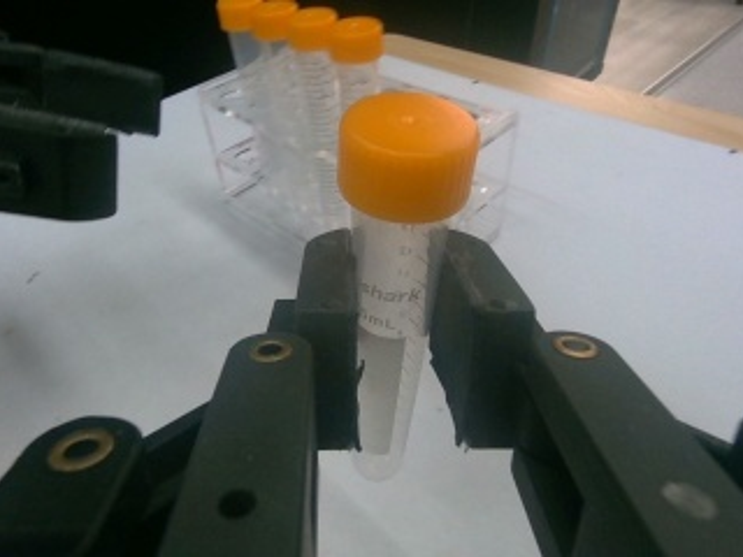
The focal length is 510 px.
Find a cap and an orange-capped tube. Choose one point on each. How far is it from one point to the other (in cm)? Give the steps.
Cap: pixel (312, 24), depth: about 19.7 cm
Orange-capped tube: pixel (409, 138), depth: about 6.5 cm
Difference across the image: about 8.5 cm
Depth difference = 19.7 - 6.5 = 13.2 cm
Distance = sqrt(difference across the image^2 + depth difference^2) = sqrt(8.5^2 + 13.2^2) = 15.7 cm
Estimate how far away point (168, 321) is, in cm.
25.1
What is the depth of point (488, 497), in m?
0.180
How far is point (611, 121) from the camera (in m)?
0.370
